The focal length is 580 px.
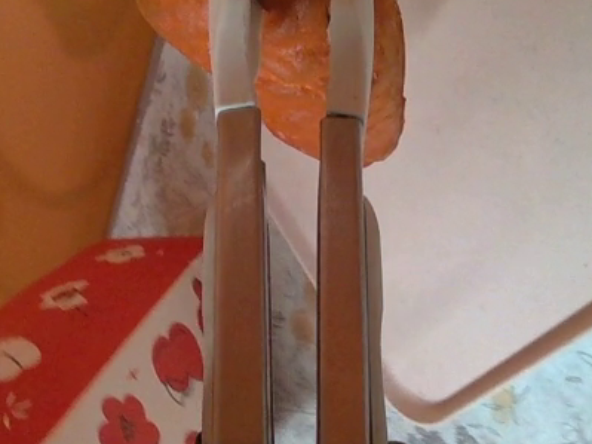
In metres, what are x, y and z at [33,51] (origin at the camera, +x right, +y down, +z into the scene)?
(-0.228, -0.147, 0.510)

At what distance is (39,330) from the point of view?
31.8 centimetres

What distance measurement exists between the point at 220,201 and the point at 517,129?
0.667ft

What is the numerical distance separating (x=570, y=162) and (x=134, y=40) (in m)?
0.431

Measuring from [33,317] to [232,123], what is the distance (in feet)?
0.952

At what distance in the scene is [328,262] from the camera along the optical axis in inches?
3.42

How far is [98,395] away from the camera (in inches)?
10.74

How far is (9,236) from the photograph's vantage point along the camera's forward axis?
687 mm

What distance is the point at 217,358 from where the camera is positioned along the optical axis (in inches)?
3.14

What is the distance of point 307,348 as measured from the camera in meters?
0.420

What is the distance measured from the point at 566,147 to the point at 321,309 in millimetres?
194

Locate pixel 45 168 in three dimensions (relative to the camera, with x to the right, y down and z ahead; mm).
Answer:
(-272, -57, 627)

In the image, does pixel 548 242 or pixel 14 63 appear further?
pixel 14 63

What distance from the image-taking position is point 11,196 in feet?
2.088

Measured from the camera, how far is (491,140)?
268mm

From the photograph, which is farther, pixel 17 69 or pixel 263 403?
pixel 17 69

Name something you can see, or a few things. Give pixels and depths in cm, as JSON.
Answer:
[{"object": "paper bag", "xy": [71, 349], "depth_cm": 30.0}, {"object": "pastry", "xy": [290, 89], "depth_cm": 15.2}, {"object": "tray", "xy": [546, 141], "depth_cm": 24.7}]
